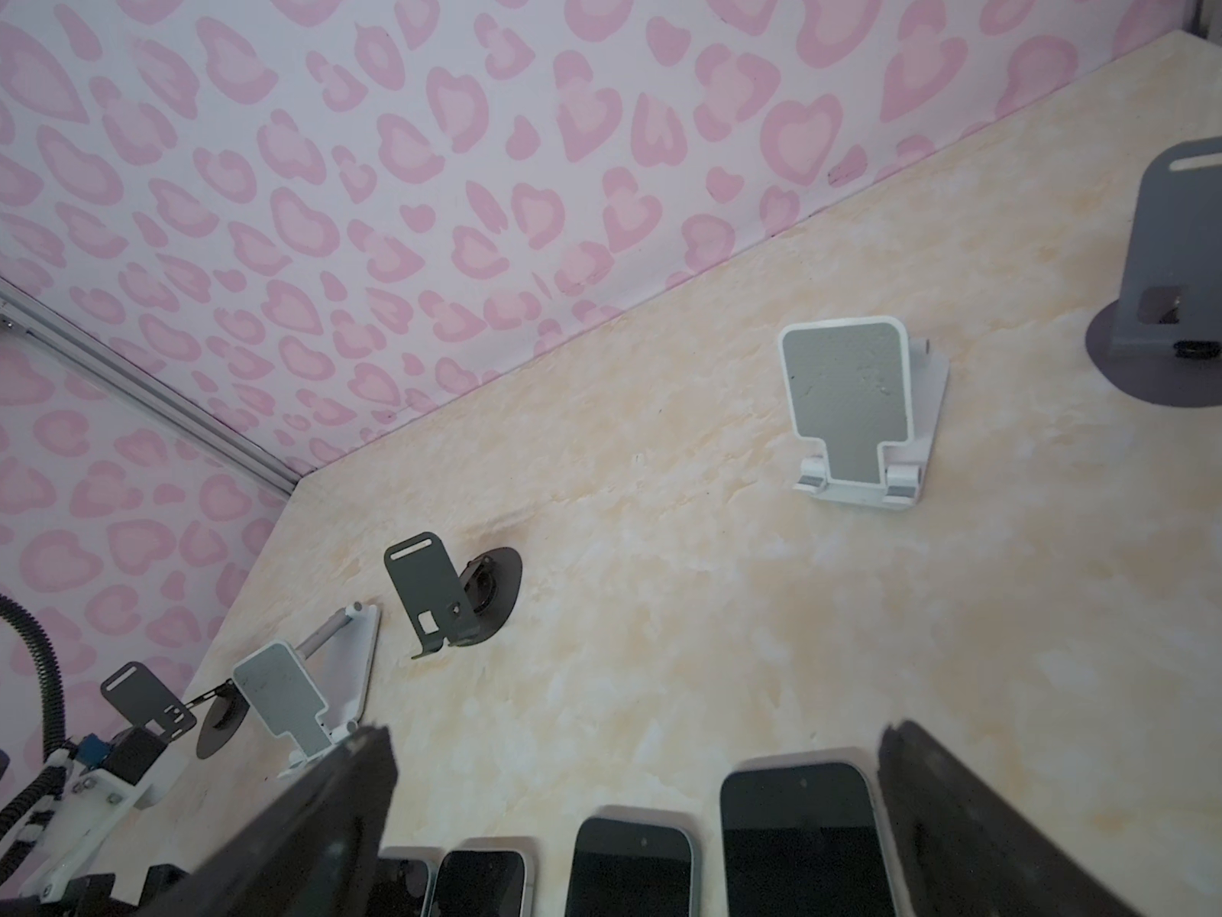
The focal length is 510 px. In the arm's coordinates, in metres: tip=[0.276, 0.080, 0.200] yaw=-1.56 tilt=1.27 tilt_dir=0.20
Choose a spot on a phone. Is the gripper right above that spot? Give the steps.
Phone: pixel (633, 861)
Going straight down, the gripper lands at: (862, 871)
Offset right in the picture ≈ -0.108 m
Offset up in the picture ≈ 0.010 m
Picture right, in the arm's axes = (cos(yaw), sin(yaw)) = (cos(-1.56), sin(-1.56)) = (0.011, -1.000)
Picture up, in the arm's axes = (-sin(yaw), cos(yaw)) = (1.000, 0.011)
Move = offset right × picture right + offset up × picture up = -0.108 × (0.011, -1.000) + 0.010 × (1.000, 0.011) = (0.009, 0.108) m
New position = tip + move = (0.276, 0.080) + (0.009, 0.108) = (0.285, 0.188) m
Distance to move = √(0.009² + 0.108²) = 0.108 m
Lined up (within 0.02 m)? 0.108 ≥ 0.02, so no
